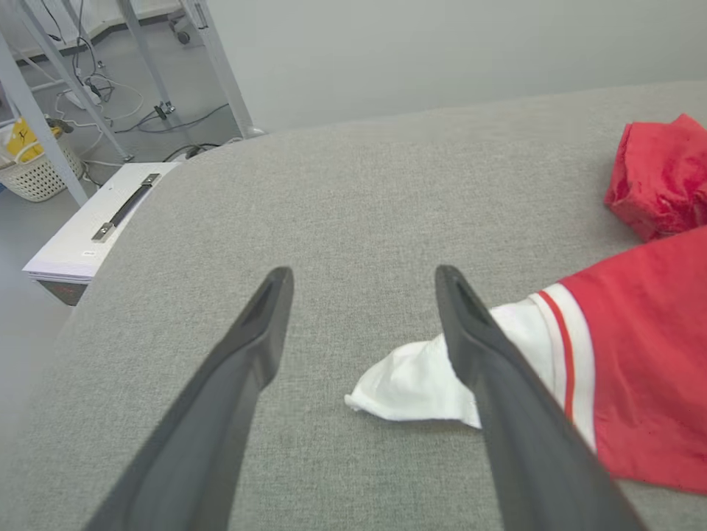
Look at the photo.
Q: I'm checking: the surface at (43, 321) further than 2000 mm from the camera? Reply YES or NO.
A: NO
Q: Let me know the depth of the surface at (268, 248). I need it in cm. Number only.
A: 28.8
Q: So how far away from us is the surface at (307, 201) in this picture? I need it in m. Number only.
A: 0.317
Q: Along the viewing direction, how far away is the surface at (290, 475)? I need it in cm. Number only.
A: 18.7
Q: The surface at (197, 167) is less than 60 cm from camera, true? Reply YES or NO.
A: YES
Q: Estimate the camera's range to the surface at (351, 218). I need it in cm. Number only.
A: 29.1
